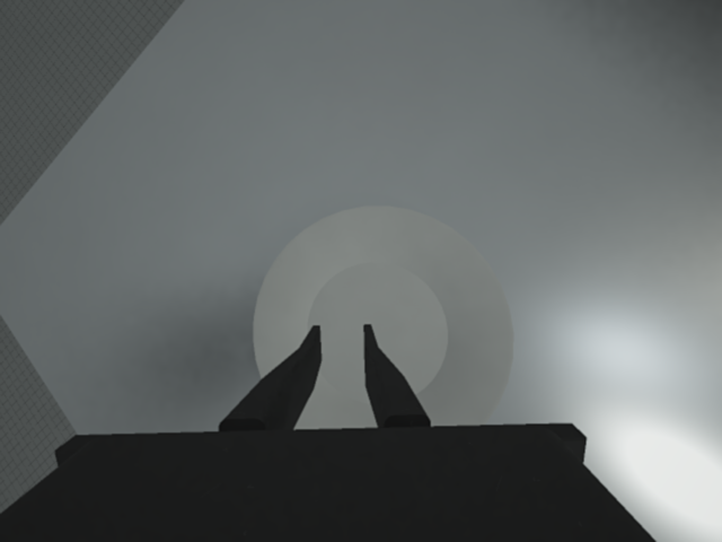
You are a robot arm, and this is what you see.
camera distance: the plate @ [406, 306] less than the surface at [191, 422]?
yes
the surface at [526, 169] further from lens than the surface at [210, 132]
no
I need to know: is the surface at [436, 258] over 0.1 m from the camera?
yes
